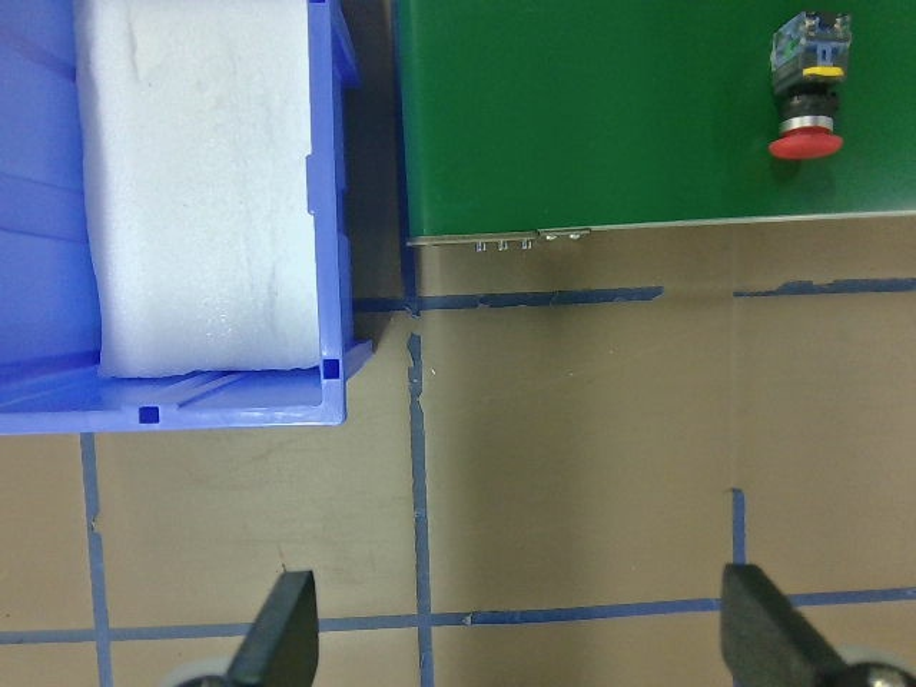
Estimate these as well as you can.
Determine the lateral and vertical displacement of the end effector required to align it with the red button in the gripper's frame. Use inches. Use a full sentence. Lining the jaws up with the red button requires a translation of 7.2 in to the right and 7.1 in up.
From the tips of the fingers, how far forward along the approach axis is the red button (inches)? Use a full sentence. The red button lies ahead of the gripper tips, along the gripper axis, by 9.6 in.
